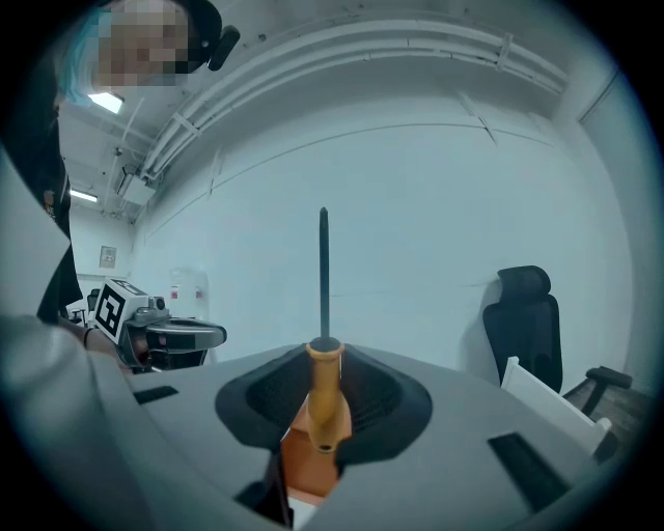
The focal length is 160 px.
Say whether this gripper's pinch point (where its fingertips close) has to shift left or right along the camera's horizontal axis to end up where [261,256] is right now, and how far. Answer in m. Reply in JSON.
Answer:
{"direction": "left", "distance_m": 0.441}

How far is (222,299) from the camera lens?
105.8cm

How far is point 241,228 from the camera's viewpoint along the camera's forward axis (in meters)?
1.06

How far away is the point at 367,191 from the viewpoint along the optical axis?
83.4 cm

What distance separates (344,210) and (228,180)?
1.16 m

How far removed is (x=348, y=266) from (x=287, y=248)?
0.38 m

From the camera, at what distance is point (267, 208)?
3.313 ft

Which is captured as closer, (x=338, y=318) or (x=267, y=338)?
(x=338, y=318)

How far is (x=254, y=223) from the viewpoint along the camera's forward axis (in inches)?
40.51

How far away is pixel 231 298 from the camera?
3.379 ft

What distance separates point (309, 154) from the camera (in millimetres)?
968

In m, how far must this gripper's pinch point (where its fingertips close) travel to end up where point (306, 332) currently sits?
0.82

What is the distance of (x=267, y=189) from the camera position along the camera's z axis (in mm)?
1032

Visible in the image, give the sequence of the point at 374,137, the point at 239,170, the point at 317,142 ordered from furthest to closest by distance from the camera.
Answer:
the point at 239,170, the point at 317,142, the point at 374,137

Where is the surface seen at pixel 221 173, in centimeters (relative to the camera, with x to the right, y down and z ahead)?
(-110.3, -95.0, 126.5)

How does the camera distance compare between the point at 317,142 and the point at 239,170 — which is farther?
the point at 239,170

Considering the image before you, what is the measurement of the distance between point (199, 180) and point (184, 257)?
90.6cm

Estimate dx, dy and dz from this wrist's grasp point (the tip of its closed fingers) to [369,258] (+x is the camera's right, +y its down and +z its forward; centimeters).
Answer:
(21.5, -9.6, 69.3)

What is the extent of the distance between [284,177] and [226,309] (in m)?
1.06

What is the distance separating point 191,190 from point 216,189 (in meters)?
0.62

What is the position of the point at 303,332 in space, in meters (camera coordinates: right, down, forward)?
(-0.152, 0.377, 0.854)

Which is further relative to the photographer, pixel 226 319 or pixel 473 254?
pixel 226 319

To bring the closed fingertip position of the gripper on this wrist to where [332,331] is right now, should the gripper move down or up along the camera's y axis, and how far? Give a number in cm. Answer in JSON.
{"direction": "down", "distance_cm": 29.7}

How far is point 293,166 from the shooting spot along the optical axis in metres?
0.99

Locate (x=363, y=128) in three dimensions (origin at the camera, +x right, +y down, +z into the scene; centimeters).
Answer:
(23.8, -98.3, 87.9)

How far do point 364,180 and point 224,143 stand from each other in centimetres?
180.2

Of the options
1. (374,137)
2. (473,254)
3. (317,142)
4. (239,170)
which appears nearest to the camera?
(473,254)
